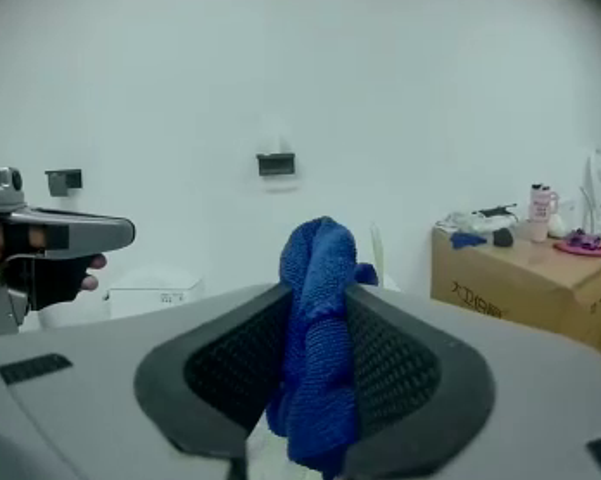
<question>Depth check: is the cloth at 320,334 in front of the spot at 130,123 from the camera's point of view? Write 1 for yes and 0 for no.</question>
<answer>1</answer>
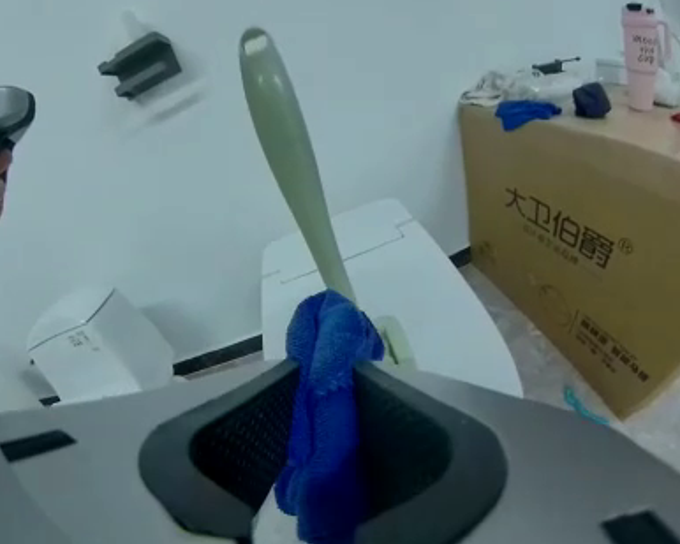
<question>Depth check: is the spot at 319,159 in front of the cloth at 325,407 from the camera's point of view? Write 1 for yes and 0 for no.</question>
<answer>0</answer>
